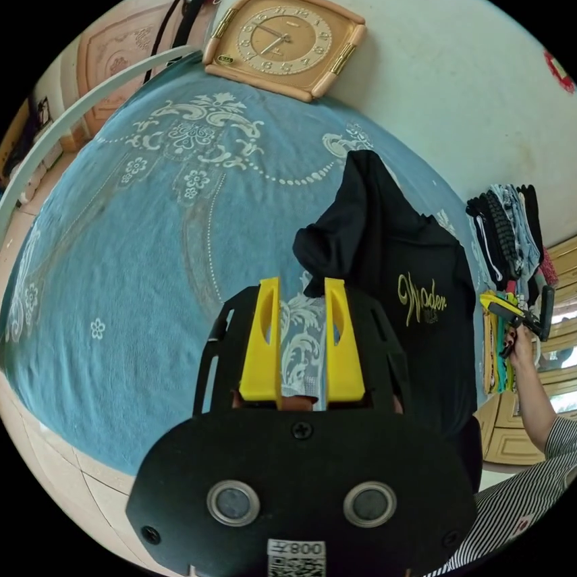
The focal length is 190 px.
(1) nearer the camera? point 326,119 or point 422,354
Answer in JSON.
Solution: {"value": "point 422,354"}
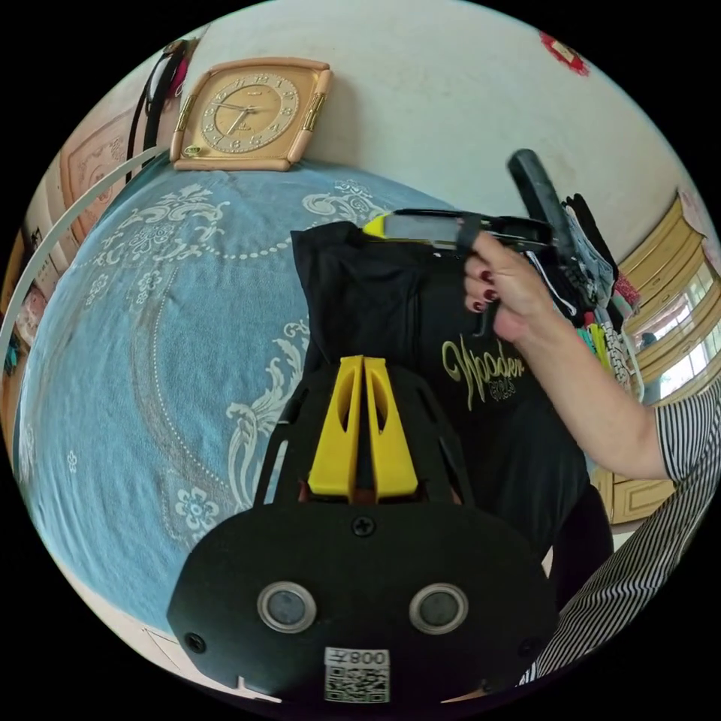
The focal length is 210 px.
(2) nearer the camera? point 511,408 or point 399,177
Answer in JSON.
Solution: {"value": "point 511,408"}
